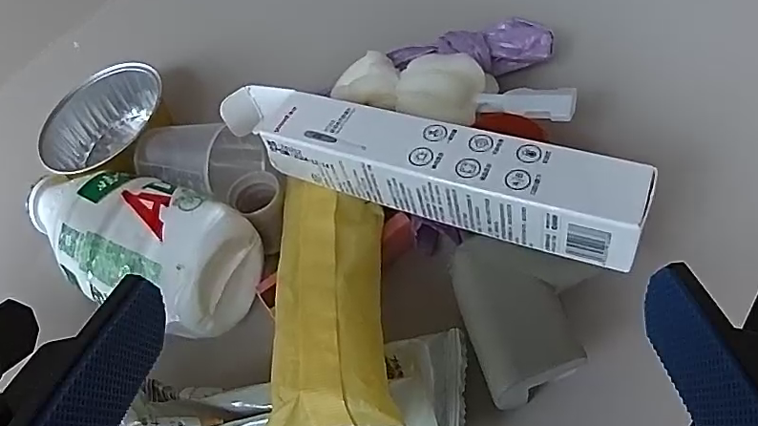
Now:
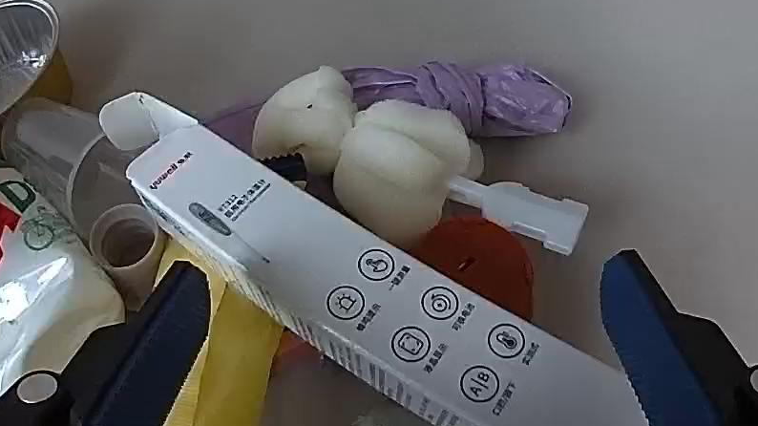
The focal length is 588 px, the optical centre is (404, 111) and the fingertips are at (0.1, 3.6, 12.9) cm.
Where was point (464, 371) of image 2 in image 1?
[506, 174]
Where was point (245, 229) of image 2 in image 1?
[345, 135]
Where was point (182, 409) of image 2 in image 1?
[322, 268]
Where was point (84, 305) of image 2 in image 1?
[237, 236]
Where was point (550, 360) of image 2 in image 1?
[560, 157]
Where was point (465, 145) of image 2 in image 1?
[481, 74]
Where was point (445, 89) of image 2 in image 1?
[459, 46]
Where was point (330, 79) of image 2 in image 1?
[376, 57]
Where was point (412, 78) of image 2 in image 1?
[434, 47]
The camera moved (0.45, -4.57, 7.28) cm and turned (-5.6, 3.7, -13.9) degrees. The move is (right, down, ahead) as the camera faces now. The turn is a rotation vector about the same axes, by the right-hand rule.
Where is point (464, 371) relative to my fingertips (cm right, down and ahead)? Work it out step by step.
Match in image 1: (506, 174)
Lens distortion: large, but it mostly cancels out here
With the camera's turn undone = (506, 174) rotated by (5.6, -3.7, 13.9) degrees = (456, 134)
Parallax in y = 134 − 371 = -237 px
Pixels from centre = 134 − 111 = 23 px
Depth = (focal length × move down − pixels from centre × move ahead) / parallax = (588 × (-4.57) − 23 × 7.28) / (-237) = (-2687.16 − 167.44) / (-237) = -2854.6 / (-237) = 12.0 cm
Right of the camera ≈ 1.3 cm
Down from the camera ≈ 5.7 cm
Offset = (right, down, depth) − fingertips = (1.3, 5.7, 12.0) − (0.1, 3.6, 12.9) = (1.2, 2.1, -0.9) cm
If I closed now, would that point be between the fingertips? no
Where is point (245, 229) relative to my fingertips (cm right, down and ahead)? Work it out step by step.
Match in image 1: (345, 135)
Lens distortion: small
With the camera's turn undone = (345, 135) rotated by (5.6, -3.7, 13.9) degrees = (309, 58)
Parallax in y = 58 − 229 = -171 px
Pixels from centre = 58 − 111 = -53 px
Depth = (focal length × move down − pixels from centre × move ahead) / parallax = (588 × (-4.57) − (-53) × 7.28) / (-171) = (-2687.16 − (-385.84)) / (-171) = -2301.32 / (-171) = 13.5 cm
Right of the camera ≈ -3.8 cm
Down from the camera ≈ 2.8 cm
Offset = (right, down, depth) − fingertips = (-3.8, 2.8, 13.5) − (0.1, 3.6, 12.9) = (-3.9, -0.8, 0.6) cm
If I closed now, would that point be between the fingertips? maybe
